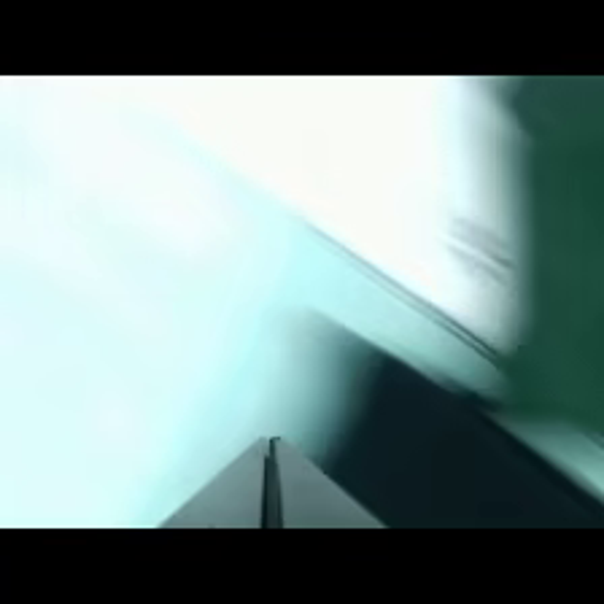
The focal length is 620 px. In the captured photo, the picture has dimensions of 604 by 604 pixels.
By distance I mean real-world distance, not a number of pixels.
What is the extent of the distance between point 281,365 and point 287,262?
75 mm

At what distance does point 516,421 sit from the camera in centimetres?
39.2

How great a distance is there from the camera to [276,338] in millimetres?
450

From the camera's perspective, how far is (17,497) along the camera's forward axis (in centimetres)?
48.4

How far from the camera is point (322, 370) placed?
0.438 metres

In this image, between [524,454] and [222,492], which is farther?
[524,454]

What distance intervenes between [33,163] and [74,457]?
0.758ft

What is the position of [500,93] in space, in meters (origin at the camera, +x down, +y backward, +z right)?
(-0.164, -0.418, 0.160)

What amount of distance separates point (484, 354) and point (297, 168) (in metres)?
0.187

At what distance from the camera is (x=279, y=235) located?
0.455 metres

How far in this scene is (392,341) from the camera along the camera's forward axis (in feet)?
1.391

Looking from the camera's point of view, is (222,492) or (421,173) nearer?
(222,492)

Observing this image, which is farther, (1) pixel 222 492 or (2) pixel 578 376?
(2) pixel 578 376

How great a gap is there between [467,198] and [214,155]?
188mm

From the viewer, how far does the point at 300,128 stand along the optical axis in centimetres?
45.6

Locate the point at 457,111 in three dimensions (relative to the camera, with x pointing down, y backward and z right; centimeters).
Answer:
(-15.4, -42.6, 13.4)

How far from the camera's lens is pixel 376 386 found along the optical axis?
42.3 cm

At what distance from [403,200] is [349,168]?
0.046 metres

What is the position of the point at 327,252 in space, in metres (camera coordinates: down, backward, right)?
(-0.060, -0.444, 0.047)

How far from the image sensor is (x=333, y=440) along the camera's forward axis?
1.407 feet

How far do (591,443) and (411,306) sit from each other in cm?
13.9
